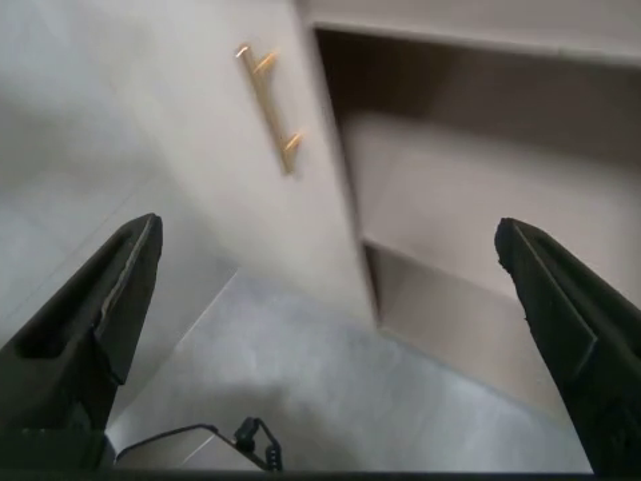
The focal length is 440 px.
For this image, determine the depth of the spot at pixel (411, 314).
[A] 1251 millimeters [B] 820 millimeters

B

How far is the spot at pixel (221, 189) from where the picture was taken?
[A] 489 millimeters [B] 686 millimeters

B

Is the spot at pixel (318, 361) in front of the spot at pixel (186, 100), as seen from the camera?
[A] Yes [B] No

B

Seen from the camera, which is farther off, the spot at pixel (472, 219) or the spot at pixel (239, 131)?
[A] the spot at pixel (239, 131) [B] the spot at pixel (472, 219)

B

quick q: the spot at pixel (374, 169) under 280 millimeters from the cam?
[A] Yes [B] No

B

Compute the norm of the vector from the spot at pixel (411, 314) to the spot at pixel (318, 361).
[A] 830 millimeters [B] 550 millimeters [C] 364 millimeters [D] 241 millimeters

D

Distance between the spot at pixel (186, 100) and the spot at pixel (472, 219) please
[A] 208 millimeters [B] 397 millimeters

B

